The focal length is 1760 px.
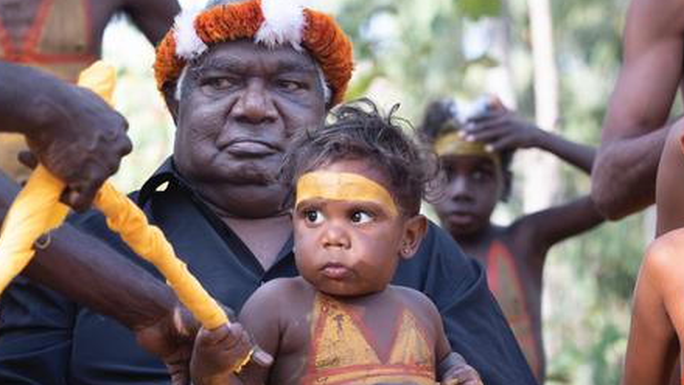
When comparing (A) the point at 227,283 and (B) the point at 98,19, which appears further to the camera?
(B) the point at 98,19

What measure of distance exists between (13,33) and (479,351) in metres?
2.75

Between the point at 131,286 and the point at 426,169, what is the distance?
80cm

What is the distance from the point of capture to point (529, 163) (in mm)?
19083

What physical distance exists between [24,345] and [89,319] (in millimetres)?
171

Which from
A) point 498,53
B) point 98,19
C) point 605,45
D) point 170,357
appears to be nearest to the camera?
point 170,357

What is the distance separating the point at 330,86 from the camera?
4.92m

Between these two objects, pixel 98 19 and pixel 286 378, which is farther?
pixel 98 19

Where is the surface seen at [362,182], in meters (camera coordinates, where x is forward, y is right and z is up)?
(3.95, 0.05, 0.02)

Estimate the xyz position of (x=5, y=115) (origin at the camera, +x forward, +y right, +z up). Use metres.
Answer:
(3.05, -0.58, 0.13)

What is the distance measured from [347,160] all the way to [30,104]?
1.09m

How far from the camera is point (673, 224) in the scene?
463cm

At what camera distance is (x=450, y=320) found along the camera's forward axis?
14.4ft

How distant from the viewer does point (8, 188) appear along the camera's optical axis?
3.93 metres

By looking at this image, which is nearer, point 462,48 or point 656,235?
point 656,235

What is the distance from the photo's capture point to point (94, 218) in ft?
15.1

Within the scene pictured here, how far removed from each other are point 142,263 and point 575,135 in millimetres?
19689

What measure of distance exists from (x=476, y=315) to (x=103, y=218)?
1001 millimetres

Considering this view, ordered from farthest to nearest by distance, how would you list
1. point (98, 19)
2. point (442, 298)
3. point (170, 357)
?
1. point (98, 19)
2. point (442, 298)
3. point (170, 357)

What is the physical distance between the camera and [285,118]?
467cm

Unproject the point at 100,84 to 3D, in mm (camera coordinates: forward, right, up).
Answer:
(3216, -441, 197)

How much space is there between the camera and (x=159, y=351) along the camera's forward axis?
377 centimetres

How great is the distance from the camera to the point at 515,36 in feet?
84.8
